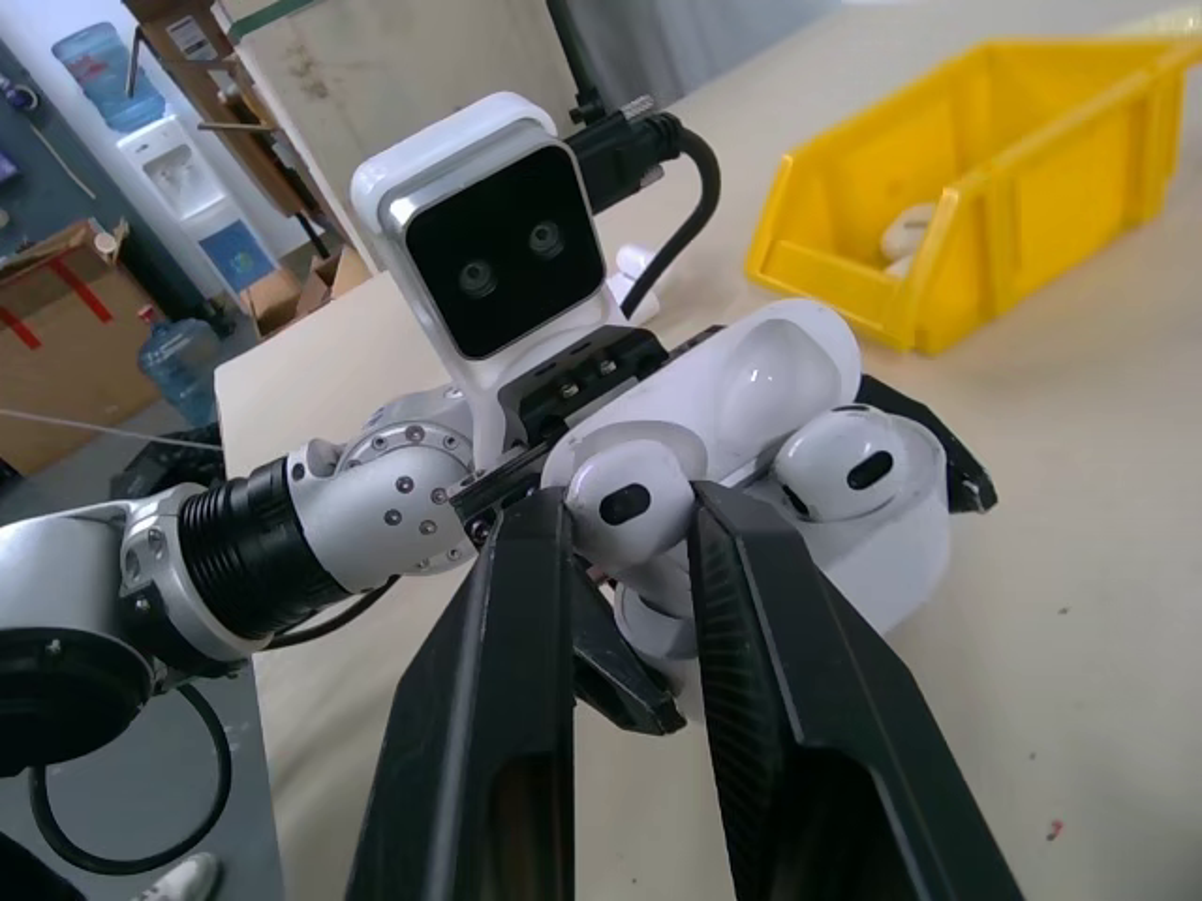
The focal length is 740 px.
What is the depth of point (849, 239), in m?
0.402
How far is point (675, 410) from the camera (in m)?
0.117
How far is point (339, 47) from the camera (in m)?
0.925
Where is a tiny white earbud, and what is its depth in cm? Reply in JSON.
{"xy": [840, 468], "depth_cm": 11.6}
